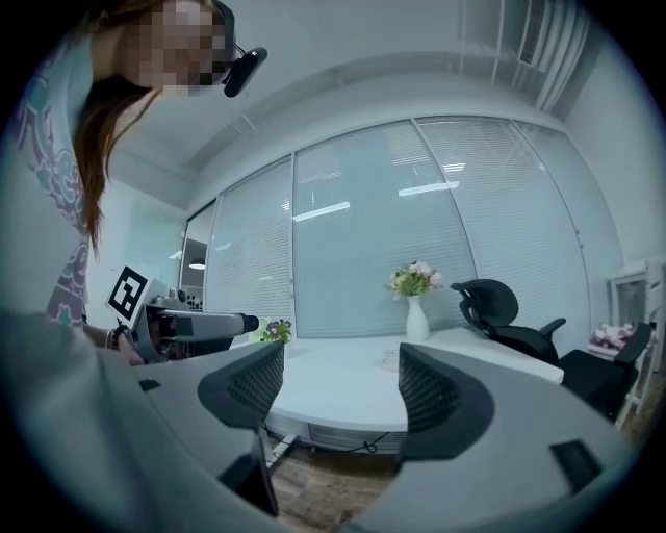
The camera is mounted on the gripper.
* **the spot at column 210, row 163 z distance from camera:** 1831 mm
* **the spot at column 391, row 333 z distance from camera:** 773 mm
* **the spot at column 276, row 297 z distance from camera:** 1014 mm
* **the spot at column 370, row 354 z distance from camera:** 548 mm
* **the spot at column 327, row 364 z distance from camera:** 484 mm
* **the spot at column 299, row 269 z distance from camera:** 1001 mm
